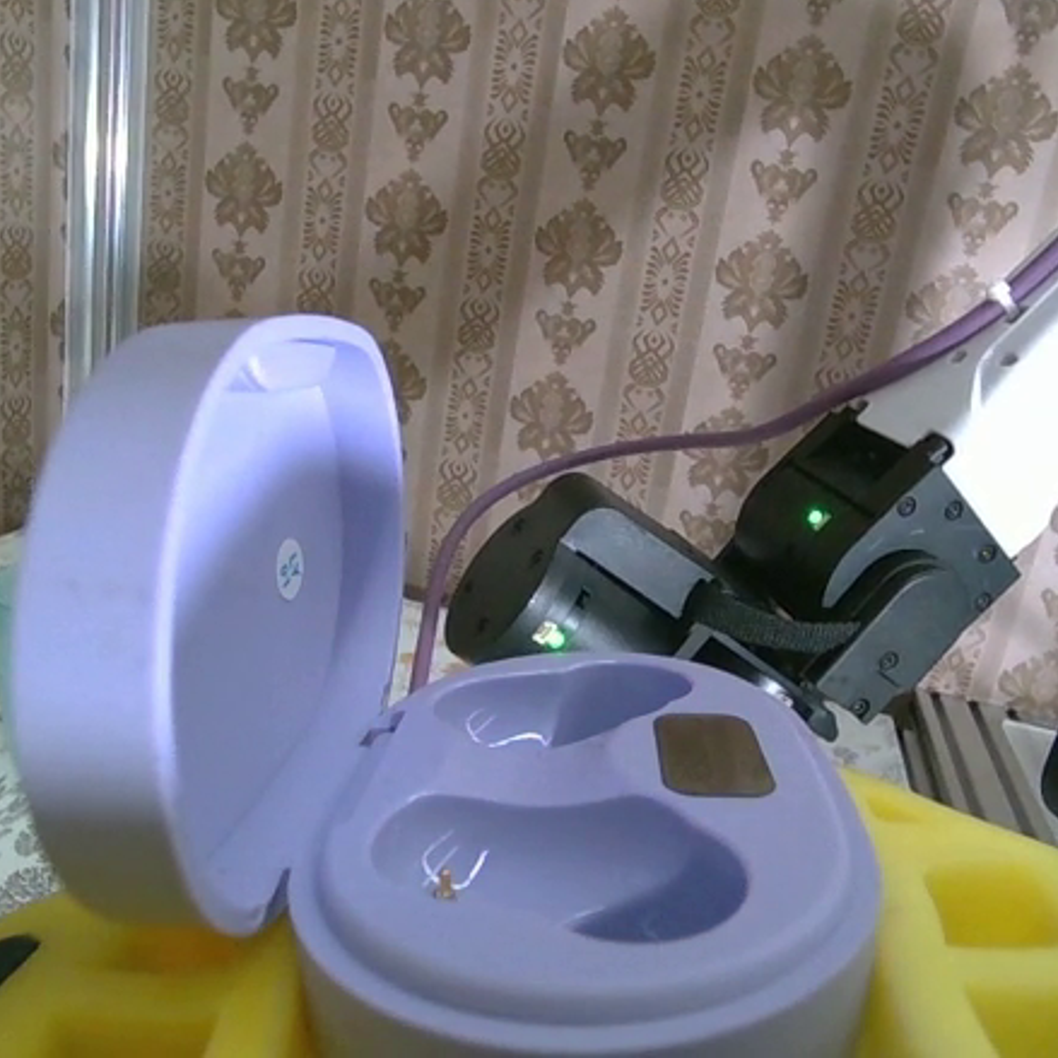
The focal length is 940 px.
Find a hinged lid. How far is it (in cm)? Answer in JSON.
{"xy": [210, 606], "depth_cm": 6.8}
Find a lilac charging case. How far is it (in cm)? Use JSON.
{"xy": [557, 854], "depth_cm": 6.7}
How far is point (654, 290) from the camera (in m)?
0.720
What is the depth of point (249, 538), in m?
0.075
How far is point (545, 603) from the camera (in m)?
0.275
